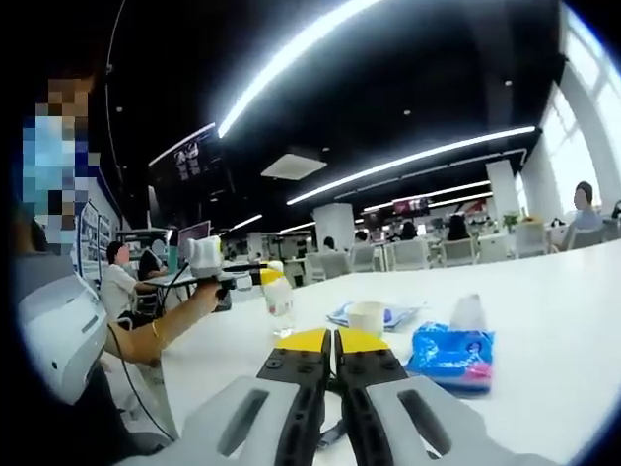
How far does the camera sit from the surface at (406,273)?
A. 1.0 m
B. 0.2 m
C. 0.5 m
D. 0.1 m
A
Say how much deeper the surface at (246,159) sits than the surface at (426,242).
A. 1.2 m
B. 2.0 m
A
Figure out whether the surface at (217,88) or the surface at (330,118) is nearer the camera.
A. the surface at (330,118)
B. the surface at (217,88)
B
